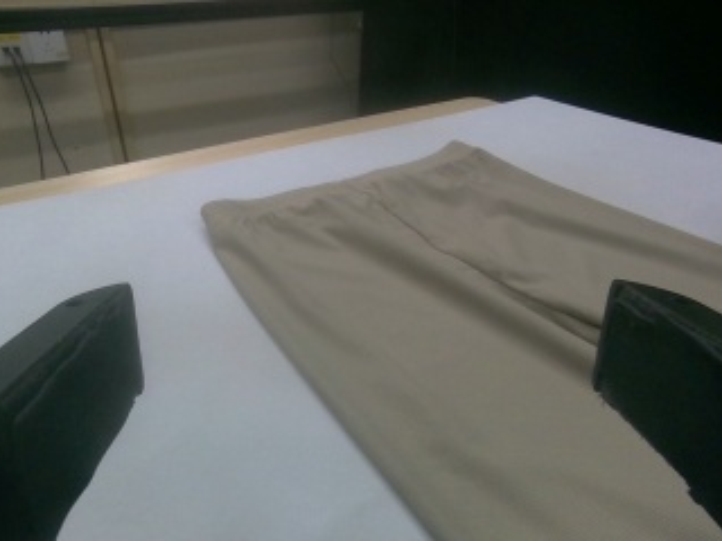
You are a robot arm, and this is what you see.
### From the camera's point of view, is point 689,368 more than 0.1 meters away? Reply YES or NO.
NO.

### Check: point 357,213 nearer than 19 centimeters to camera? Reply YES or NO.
NO.

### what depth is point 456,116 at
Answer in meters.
0.618 meters.

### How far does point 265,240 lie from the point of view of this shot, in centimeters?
33.3 centimeters.

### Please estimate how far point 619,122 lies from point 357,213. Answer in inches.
16.6 inches.

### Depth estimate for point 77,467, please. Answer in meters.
0.068 meters.

